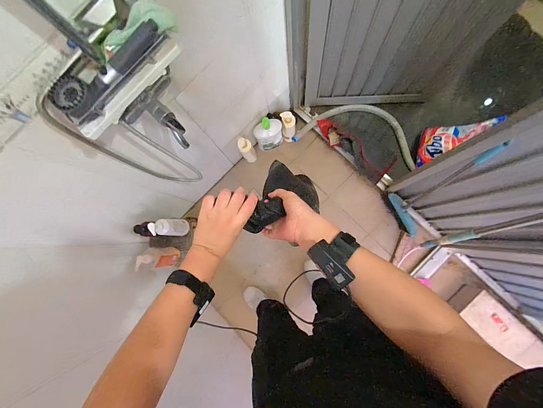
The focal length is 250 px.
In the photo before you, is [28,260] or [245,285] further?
[245,285]

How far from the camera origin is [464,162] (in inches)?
31.86

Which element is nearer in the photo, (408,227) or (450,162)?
(450,162)

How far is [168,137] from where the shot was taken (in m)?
0.910

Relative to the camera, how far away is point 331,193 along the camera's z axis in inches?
59.03

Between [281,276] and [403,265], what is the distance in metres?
0.660

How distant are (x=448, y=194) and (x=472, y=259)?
53.3cm

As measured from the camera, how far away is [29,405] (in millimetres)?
499

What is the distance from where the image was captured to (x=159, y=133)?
0.855 metres

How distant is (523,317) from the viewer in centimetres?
131.2

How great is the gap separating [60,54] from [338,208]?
1317 millimetres

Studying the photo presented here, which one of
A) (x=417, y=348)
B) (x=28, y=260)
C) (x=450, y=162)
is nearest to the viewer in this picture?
(x=417, y=348)

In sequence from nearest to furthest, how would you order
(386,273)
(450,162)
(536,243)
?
(386,273)
(450,162)
(536,243)

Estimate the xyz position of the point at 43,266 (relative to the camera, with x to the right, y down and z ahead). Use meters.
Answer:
(-0.686, 0.189, 0.756)

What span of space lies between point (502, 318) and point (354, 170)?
3.207ft

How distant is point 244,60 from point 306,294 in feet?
3.858

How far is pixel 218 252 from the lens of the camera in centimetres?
43.4

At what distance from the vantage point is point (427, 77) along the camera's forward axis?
123.1 centimetres

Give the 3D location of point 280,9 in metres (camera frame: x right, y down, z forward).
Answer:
(0.030, -0.654, 0.851)

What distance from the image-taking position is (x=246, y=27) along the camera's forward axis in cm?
82.7

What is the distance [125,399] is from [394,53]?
143.0 cm

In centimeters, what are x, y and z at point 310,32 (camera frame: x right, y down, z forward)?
(14.9, -65.8, 96.9)

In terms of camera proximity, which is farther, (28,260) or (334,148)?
(334,148)
